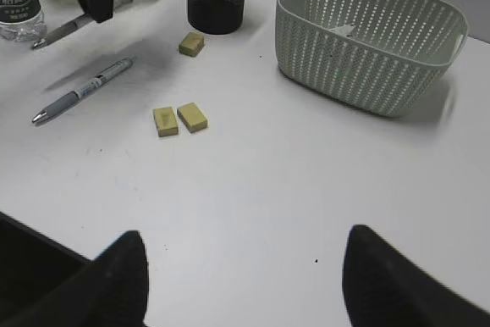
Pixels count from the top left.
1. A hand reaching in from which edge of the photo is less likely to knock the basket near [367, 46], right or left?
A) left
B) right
A
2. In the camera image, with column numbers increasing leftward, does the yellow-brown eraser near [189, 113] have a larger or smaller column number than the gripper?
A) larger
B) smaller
A
